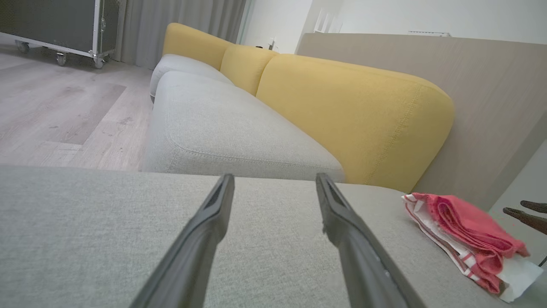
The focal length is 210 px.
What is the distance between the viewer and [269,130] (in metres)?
0.65

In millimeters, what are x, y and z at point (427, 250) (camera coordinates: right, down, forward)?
(216, 123, 286)

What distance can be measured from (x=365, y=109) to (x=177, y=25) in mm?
2362

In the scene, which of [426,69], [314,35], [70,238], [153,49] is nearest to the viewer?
[70,238]

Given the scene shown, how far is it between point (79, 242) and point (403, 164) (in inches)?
31.13

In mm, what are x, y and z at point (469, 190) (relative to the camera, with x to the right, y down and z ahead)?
(684, 94, 703)

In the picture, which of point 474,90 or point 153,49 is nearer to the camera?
point 474,90

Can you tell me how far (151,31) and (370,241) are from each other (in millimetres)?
3535

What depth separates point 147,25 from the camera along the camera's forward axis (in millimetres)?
2621

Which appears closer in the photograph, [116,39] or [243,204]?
[243,204]

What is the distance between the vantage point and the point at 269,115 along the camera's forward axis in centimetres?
84.7

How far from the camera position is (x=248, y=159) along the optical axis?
49.3cm

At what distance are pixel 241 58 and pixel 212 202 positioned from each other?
1985 millimetres

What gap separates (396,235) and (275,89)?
1144 millimetres

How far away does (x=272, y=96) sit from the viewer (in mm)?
1295

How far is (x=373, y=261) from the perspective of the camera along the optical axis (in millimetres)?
60

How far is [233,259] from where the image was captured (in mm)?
169

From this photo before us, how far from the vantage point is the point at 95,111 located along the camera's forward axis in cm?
116.8

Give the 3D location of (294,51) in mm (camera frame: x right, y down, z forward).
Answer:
(175, -916, 1711)

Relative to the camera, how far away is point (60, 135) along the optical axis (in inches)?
33.94

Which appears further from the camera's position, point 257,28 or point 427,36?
point 257,28

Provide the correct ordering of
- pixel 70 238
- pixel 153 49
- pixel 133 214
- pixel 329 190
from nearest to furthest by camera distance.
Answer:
pixel 329 190 < pixel 70 238 < pixel 133 214 < pixel 153 49

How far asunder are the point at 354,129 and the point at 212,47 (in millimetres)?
2189
